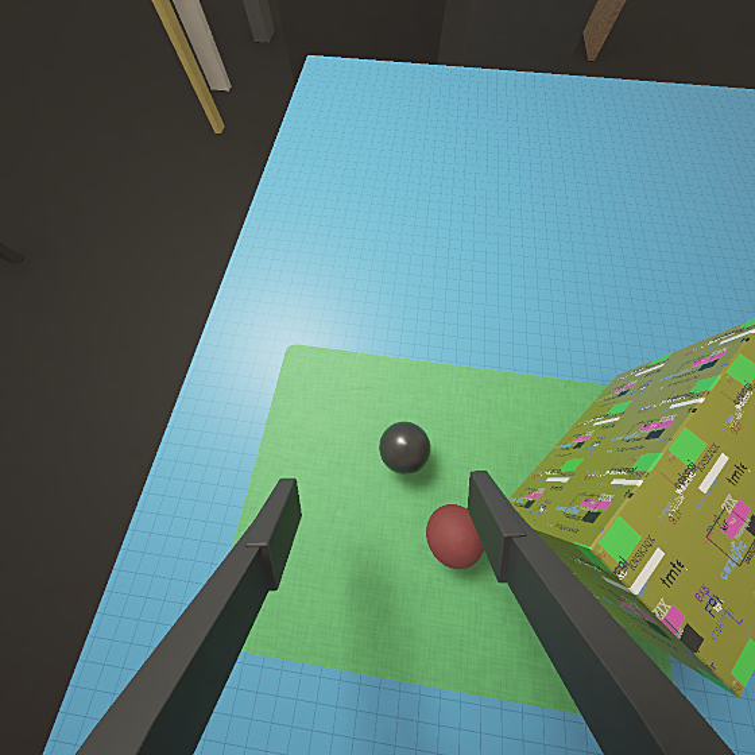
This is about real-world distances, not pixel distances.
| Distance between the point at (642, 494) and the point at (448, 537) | 10 centimetres |
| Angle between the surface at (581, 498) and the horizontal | 90 degrees |
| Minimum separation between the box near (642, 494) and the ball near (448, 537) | 2 centimetres |
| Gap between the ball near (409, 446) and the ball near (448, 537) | 3 centimetres |
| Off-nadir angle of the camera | 19 degrees |
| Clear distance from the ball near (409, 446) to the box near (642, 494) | 7 centimetres |
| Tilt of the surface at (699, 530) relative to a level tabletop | 0 degrees |
